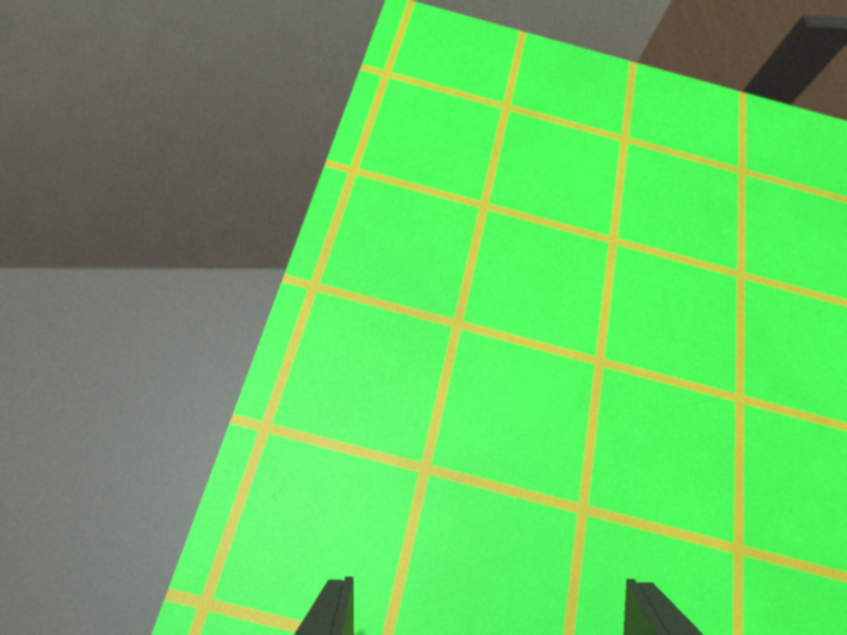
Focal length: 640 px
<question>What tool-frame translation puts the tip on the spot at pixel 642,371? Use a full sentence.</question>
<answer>The TCP reaches the spot at pixel 642,371 after a tool-frame translation of 0.071 metres to the right, 0.030 metres up and 0.111 metres forward.</answer>
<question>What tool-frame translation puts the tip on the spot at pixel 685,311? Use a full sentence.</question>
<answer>The TCP reaches the spot at pixel 685,311 after a tool-frame translation of 0.093 metres to the right, 0.052 metres up and 0.128 metres forward.</answer>
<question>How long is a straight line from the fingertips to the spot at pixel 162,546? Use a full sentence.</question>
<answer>Distance from the claw tips to the spot at pixel 162,546 is estimated at 0.114 metres.</answer>
